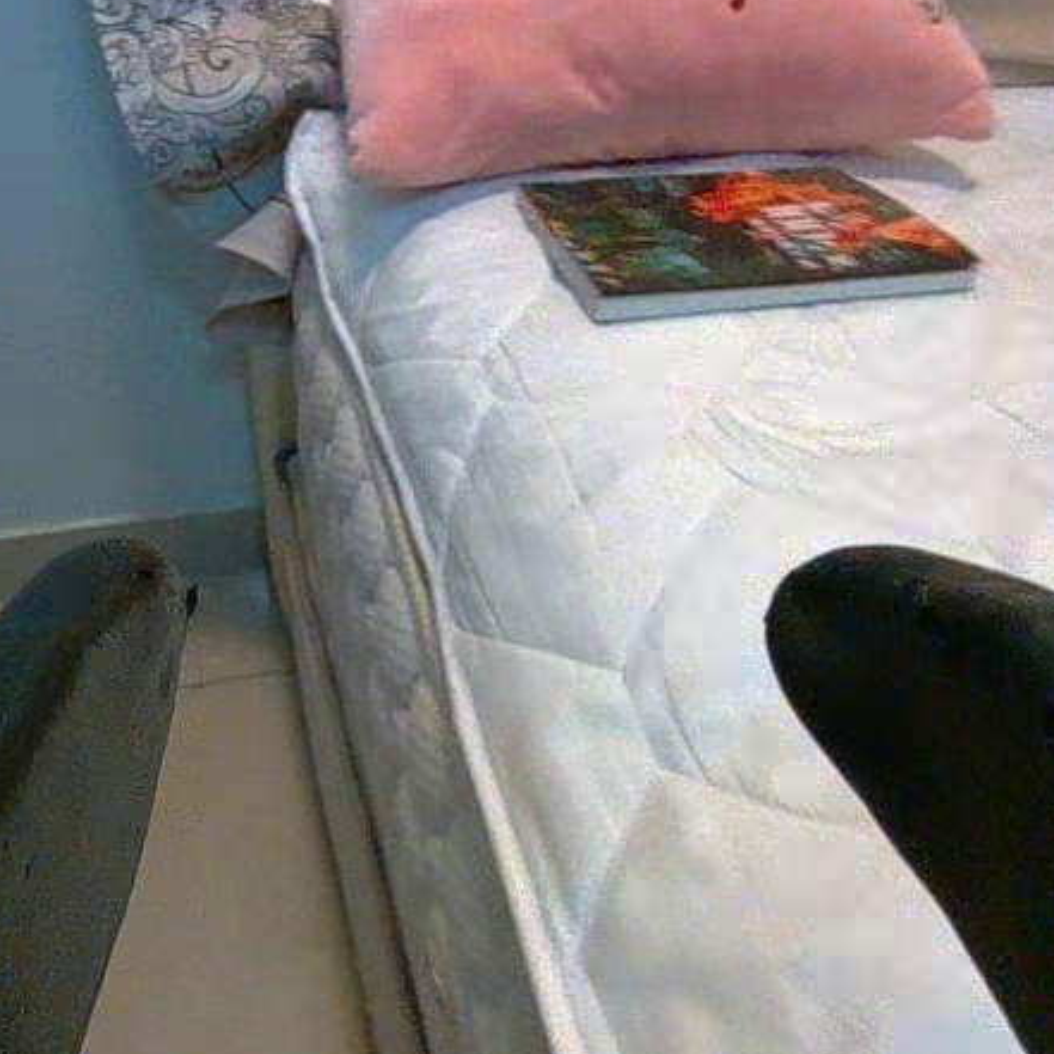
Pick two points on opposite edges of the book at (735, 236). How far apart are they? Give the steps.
Actual size: about 20.9 cm
Edges: (545, 253), (928, 219)
Size in the image = sqrt((928 - 545)^2 + (253 - 219)^2) = 385 px
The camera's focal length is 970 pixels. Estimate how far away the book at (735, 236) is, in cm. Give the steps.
Depth = focal length * actual size / size in the image = 970 * 20.9 / 385 = 52.7 cm
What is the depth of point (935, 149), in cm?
64.0
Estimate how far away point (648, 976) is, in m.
0.229
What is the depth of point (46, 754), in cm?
6.7
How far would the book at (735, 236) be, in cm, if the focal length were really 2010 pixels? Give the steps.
Depth = focal length * actual size / size in the image = 2010 * 20.9 / 385 = 109.1 cm
